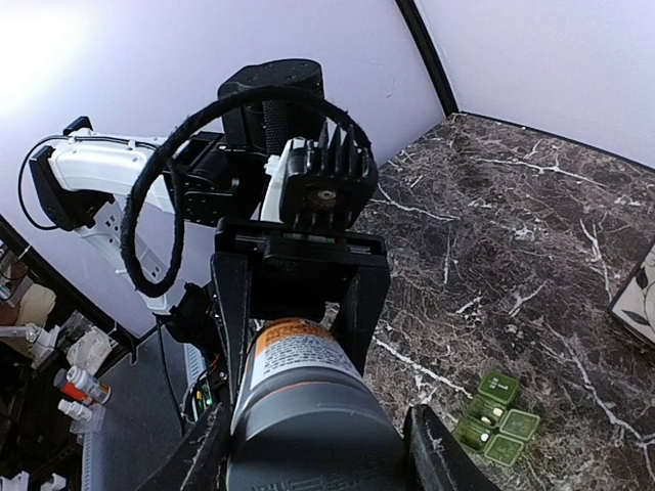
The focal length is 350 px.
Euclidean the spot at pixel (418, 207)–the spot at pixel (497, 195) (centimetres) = 15
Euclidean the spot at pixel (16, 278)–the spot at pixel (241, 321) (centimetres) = 90
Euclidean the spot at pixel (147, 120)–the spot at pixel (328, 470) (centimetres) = 68
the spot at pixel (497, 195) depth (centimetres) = 53
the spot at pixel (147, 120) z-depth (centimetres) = 59
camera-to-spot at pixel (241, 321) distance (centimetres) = 17
